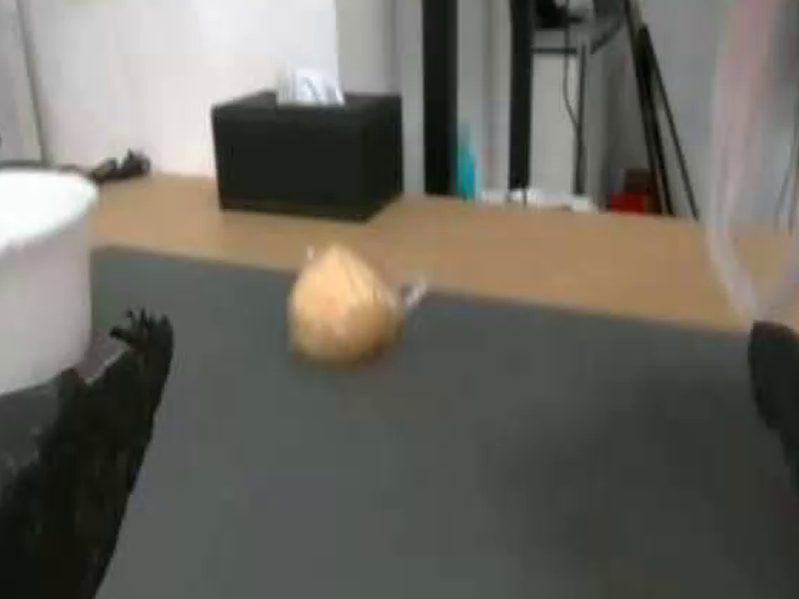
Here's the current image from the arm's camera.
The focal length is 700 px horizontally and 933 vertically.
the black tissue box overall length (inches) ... 8.9
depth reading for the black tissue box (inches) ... 32.0
